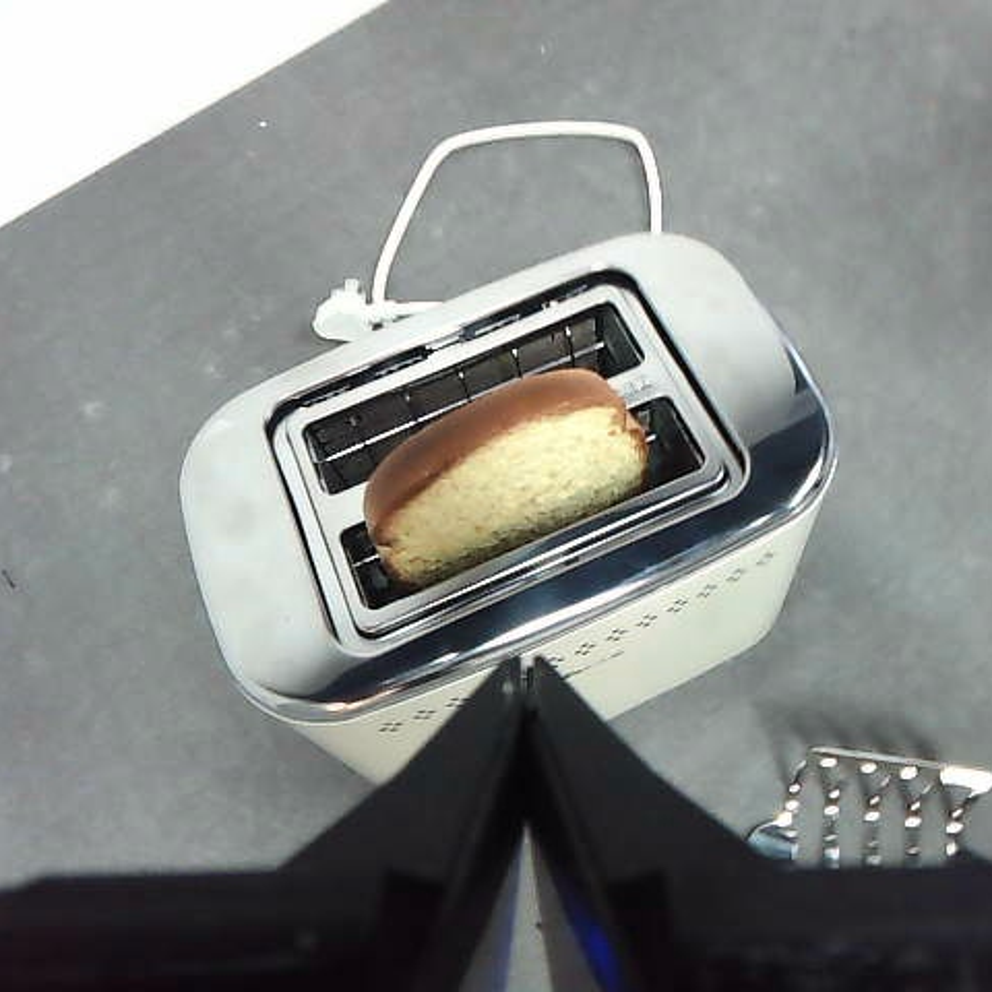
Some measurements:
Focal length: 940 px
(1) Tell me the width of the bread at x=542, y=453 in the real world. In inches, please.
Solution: 2 inches
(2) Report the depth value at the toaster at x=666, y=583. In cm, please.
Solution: 34 centimetres
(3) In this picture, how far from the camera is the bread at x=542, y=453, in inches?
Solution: 13 inches
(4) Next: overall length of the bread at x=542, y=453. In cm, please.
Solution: 10 centimetres
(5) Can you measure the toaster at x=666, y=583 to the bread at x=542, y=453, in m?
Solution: 0.07 metres
